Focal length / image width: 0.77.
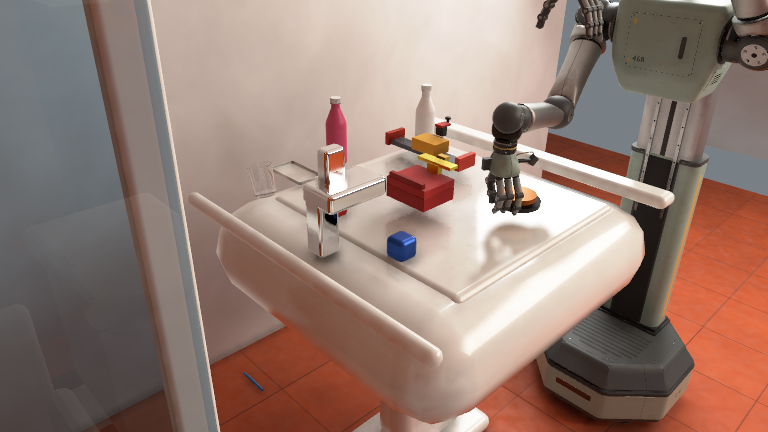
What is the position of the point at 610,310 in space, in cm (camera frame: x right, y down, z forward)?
(87.9, 36.7, 232.0)

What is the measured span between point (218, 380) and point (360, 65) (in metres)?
1.37

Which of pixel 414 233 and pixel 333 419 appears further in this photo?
pixel 333 419

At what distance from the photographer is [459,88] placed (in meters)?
2.92

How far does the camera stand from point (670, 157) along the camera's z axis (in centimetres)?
196.5

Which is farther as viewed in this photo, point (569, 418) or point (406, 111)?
point (406, 111)

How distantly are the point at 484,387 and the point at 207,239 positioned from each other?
4.286 ft

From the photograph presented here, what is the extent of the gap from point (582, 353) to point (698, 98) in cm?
94.8

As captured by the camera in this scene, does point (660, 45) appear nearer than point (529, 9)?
Yes

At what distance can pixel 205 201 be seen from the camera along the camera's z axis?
1.62m

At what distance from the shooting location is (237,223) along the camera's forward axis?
4.974ft

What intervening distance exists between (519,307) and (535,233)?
0.27 m

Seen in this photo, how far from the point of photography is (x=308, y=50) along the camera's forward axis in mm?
2225

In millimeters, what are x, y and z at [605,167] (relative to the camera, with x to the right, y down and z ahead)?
(1591, -348, 4295)

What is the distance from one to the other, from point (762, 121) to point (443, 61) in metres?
2.98

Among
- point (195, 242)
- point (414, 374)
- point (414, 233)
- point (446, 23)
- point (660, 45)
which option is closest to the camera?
point (414, 374)

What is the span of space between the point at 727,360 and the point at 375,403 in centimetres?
147.6

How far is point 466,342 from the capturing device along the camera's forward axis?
1.23 metres

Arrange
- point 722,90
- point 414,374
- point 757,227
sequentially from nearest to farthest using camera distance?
point 414,374
point 757,227
point 722,90

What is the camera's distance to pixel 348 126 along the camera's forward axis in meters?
2.50

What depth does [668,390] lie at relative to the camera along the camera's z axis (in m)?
2.07

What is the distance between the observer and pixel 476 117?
3101 mm

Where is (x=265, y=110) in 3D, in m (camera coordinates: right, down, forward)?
(-0.433, -0.385, 2.184)
